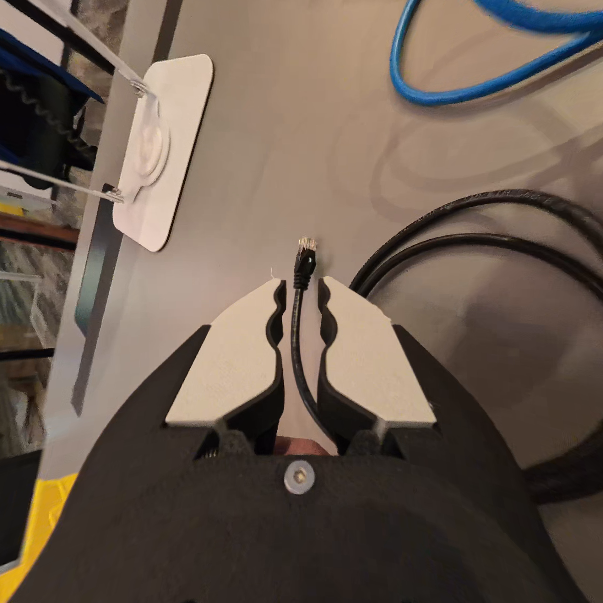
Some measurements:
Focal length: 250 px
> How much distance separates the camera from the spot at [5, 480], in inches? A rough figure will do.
30in from the camera.
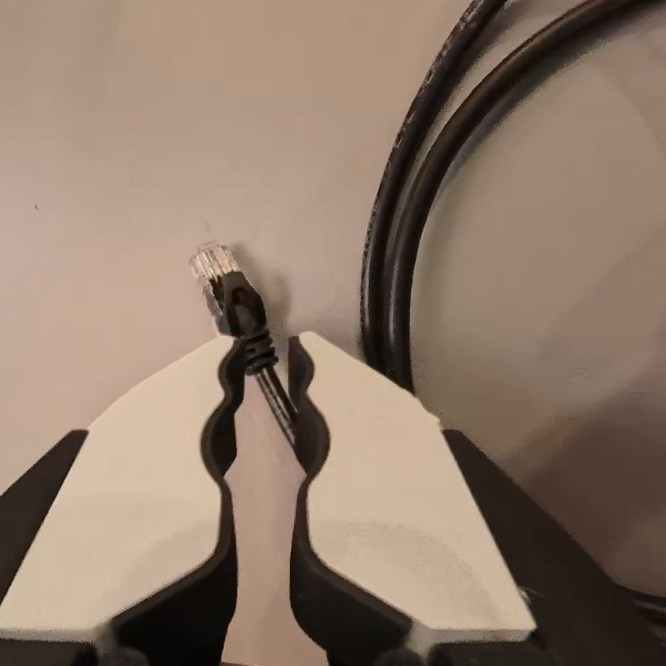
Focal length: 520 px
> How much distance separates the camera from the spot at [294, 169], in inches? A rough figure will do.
6in from the camera.
